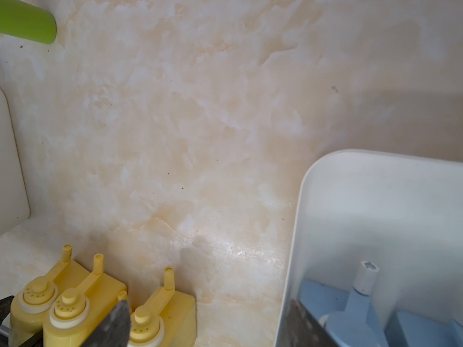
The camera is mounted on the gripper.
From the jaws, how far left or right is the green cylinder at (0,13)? 17.5 centimetres to the left, approximately.
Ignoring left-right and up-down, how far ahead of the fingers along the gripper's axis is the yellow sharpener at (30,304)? Still 10.2 centimetres.
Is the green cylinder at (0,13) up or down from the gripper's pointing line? To aim directly at the green cylinder at (0,13), the end effector must shift, in its own frame, up.
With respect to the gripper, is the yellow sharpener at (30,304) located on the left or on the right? I'd say left.
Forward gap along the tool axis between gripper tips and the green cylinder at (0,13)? Roughly 17.1 centimetres.
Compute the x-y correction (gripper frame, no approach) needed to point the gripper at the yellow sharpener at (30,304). The gripper should go 18.4 centimetres to the left and 12.6 centimetres down.
